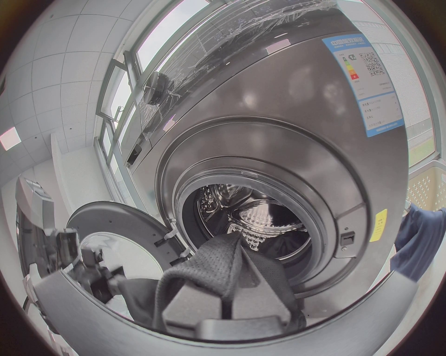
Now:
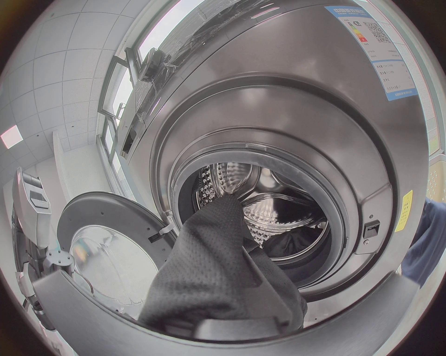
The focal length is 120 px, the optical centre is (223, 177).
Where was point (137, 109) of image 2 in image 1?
[143, 128]
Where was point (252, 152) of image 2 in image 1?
[246, 177]
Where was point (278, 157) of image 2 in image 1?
[266, 183]
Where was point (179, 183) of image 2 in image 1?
[183, 196]
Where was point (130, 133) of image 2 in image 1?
[136, 148]
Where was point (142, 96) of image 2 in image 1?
[147, 117]
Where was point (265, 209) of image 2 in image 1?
[261, 213]
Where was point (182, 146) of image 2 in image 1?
[186, 166]
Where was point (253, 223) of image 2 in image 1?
[249, 226]
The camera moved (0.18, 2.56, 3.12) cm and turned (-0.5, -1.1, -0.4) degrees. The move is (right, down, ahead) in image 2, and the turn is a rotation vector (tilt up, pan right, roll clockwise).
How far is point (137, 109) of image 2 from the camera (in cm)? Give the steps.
In image 1: (143, 128)
Lens distortion: too large to triangulate
Estimated depth ≈ 17.8 cm
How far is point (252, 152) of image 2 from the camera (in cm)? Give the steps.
In image 1: (246, 177)
Lens distortion: small
Without the rotation = (246, 177) rotated by (0.5, 1.1, 0.4) degrees = (248, 176)
Parallax in y = 176 - 152 = 24 px
Pixels from centre = 176 - 177 = -1 px
Depth = (focal length × move down - pixels from centre × move ahead) / parallax = (120 × 2.56 - (-1) × 3.12) / 24 = (307.2 - (-3.12)) / 24 = 310.32 / 24 = 12.9 cm
